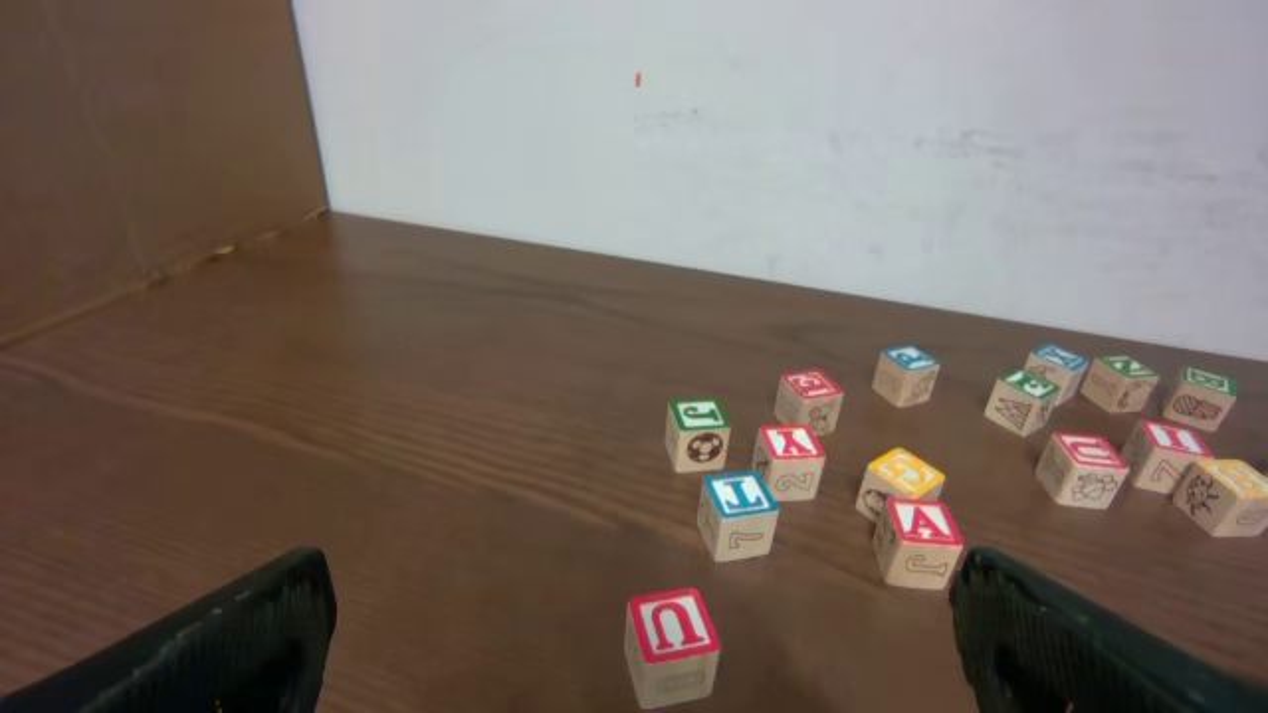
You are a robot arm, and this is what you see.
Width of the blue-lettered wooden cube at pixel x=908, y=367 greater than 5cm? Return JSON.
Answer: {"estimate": false}
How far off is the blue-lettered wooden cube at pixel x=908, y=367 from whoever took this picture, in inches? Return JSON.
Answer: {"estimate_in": 16.9}
